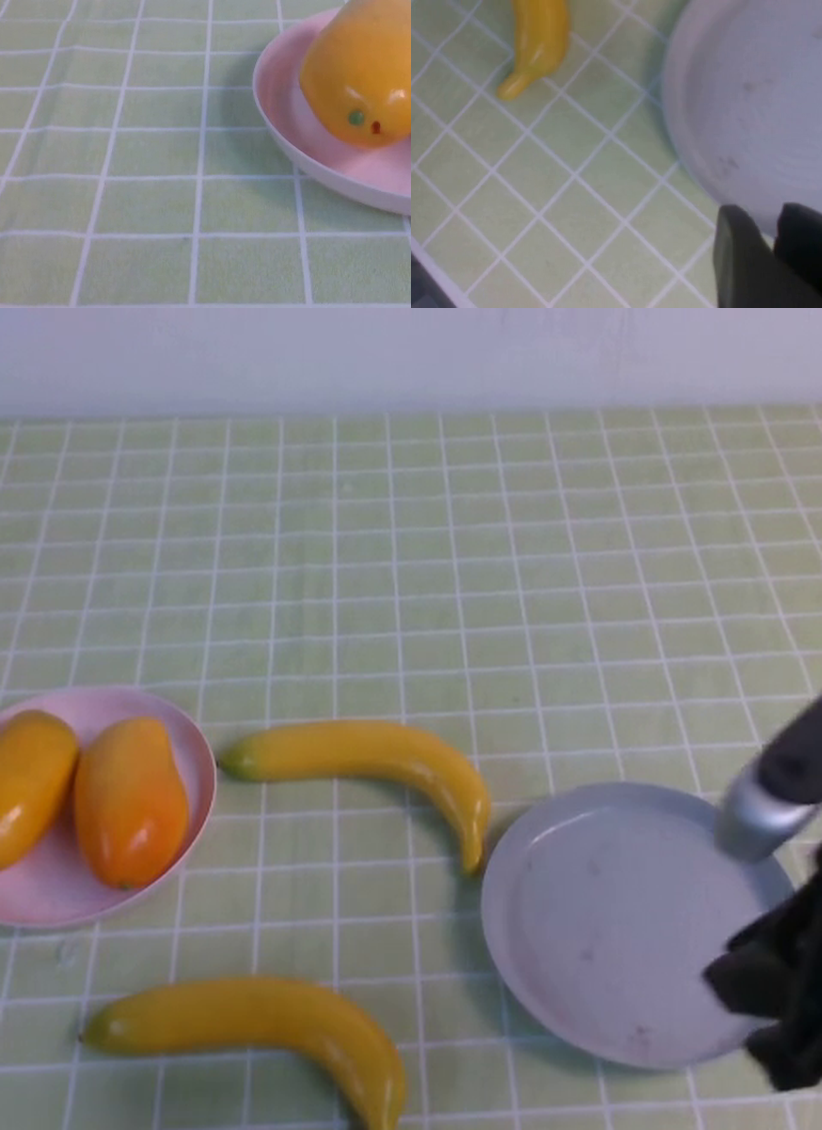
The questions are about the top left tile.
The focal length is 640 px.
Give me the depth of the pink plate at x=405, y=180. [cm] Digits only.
31.2
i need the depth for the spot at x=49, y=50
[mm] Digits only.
426
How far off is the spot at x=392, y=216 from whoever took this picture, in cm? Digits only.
29.5
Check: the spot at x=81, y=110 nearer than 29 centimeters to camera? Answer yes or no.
No
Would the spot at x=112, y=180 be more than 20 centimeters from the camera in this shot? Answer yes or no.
Yes
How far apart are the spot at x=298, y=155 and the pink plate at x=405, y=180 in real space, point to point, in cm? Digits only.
5.5
